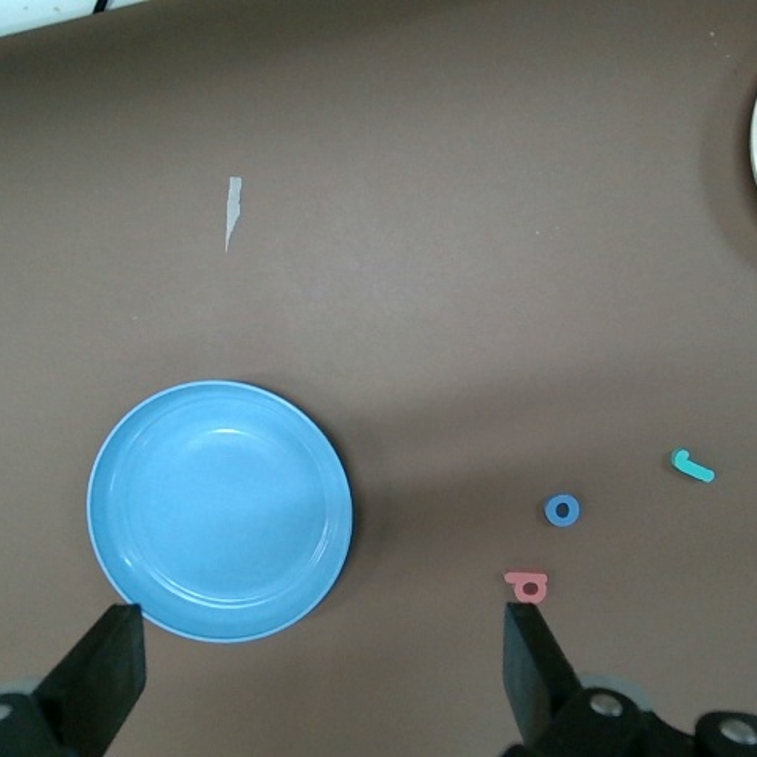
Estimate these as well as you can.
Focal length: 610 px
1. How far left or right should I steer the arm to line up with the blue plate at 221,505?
Left: 9.9 cm
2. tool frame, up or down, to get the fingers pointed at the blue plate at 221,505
Down
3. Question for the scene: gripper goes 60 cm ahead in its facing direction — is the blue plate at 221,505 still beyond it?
No
